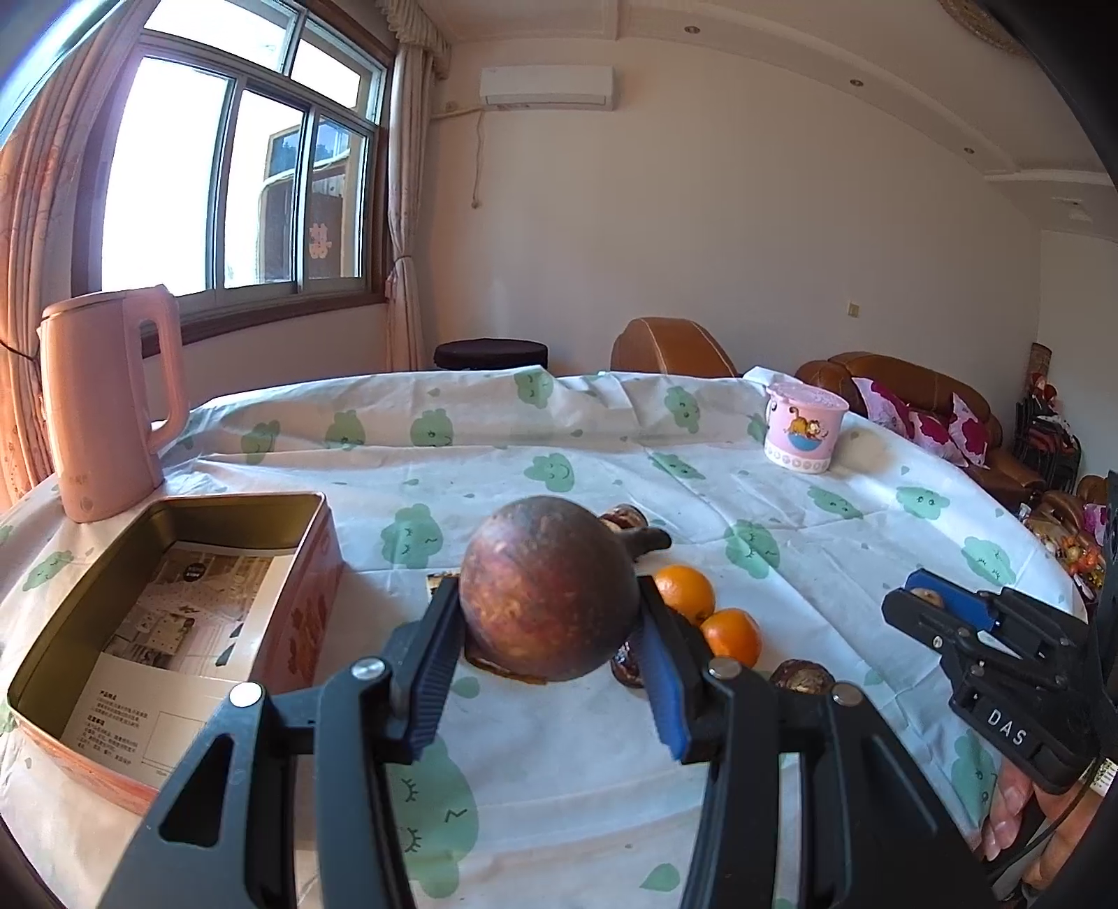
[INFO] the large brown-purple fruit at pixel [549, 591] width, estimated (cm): 4.2
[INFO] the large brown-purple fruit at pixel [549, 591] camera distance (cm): 8.9
